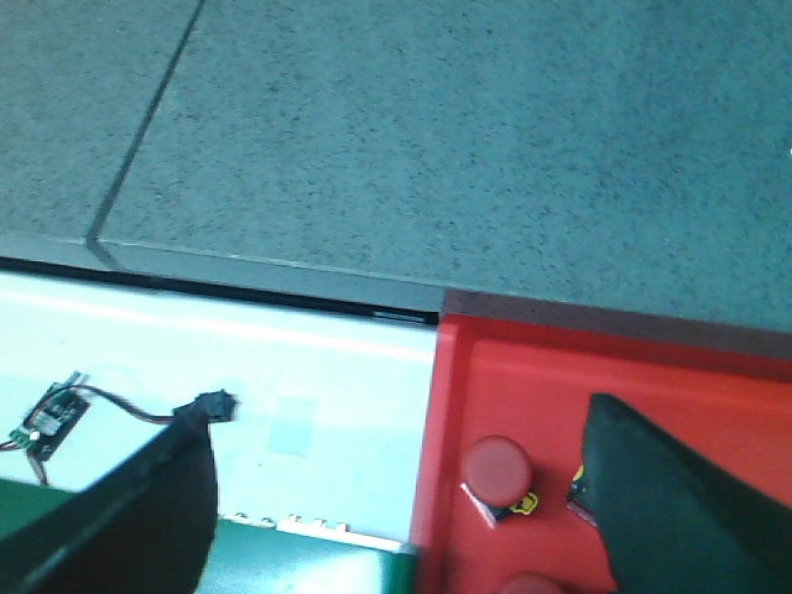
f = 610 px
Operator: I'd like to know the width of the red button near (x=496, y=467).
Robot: The red button near (x=496, y=467) measures 1.5 in across.
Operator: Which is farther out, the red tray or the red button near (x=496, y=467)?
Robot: Between the red tray and the red button near (x=496, y=467), the object deeper in the scene is the red tray.
